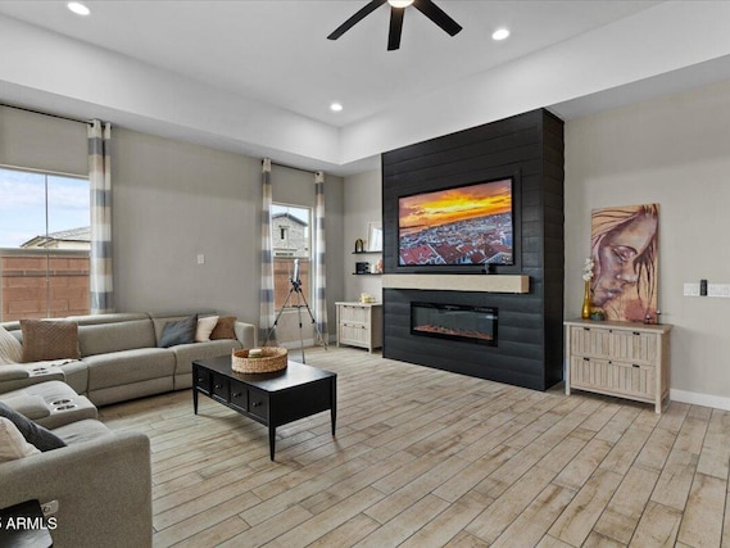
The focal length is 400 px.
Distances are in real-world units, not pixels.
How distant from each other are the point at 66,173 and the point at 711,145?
6.67 m

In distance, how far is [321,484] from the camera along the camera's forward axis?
8.11 ft

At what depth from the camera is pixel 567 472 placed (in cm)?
254

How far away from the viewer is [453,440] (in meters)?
3.05

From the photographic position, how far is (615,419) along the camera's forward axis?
3444 mm

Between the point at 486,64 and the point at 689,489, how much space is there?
4298 mm

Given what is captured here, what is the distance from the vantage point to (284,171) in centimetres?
665

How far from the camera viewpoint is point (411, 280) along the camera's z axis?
538 cm

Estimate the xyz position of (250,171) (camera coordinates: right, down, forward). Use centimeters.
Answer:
(-175, -158, 616)

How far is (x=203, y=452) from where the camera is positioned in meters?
2.94

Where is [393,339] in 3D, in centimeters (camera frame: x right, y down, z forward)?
(42, 95, 578)

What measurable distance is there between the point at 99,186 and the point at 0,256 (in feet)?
3.84

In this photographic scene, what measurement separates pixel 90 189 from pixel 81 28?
1.64m

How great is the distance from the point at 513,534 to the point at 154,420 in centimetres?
308

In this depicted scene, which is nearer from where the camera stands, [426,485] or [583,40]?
[426,485]

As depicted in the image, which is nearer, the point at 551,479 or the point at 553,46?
the point at 551,479

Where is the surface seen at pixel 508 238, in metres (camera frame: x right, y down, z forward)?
(1.64, -0.41, 4.50)

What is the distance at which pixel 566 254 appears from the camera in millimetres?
4594

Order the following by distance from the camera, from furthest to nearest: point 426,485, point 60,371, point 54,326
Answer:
point 54,326 > point 60,371 > point 426,485

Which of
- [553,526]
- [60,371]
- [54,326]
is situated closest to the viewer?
[553,526]

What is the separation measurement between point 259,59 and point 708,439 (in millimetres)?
5426

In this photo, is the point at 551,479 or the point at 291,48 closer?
the point at 551,479

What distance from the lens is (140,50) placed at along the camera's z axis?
13.9 ft
